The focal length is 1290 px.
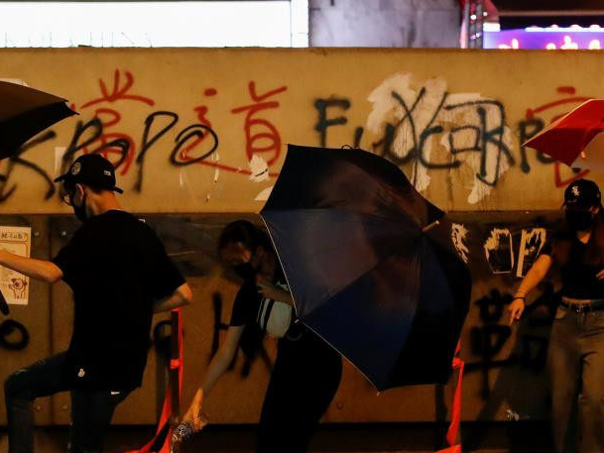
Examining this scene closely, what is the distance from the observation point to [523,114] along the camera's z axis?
8.73 m

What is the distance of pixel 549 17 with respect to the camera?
614 inches

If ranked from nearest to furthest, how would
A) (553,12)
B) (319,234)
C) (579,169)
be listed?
(319,234) → (579,169) → (553,12)

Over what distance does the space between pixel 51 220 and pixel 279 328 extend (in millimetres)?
2602

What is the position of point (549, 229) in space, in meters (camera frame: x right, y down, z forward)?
(1.63, 0.02, 8.63)

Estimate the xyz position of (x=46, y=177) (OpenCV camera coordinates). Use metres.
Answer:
(-1.69, -0.32, 8.40)

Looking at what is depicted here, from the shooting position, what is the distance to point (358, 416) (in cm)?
850

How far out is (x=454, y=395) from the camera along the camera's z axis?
27.8 feet

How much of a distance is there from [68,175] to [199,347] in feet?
9.34

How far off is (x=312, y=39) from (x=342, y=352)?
11.6 metres

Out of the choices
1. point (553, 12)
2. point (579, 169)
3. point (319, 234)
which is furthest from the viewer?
point (553, 12)

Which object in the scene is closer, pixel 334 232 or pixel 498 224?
pixel 334 232

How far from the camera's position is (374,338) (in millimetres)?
5464

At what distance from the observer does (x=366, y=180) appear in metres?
5.82

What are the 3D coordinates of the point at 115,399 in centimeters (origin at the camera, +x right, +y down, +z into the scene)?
(-84, 78, 574)

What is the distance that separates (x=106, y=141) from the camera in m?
8.42

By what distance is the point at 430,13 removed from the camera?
55.3 ft

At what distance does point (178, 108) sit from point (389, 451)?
2.67m

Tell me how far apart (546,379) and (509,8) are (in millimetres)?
7864

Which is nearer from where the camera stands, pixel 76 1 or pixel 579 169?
pixel 579 169

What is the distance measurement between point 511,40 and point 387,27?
1814 millimetres

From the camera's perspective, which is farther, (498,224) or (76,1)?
(76,1)

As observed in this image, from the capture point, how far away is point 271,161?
28.0 ft
